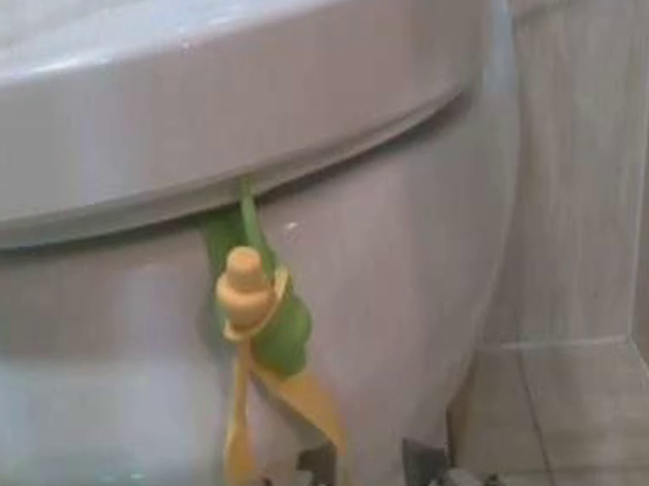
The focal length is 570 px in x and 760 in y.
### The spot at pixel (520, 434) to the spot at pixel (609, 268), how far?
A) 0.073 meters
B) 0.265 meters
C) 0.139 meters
B) 0.265 meters

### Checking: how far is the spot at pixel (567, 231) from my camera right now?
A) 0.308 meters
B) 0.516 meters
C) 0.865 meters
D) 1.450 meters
C) 0.865 meters

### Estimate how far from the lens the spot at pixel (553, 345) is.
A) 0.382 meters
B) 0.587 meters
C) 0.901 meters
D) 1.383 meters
C) 0.901 meters

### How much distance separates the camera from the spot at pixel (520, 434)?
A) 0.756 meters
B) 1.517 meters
A) 0.756 meters

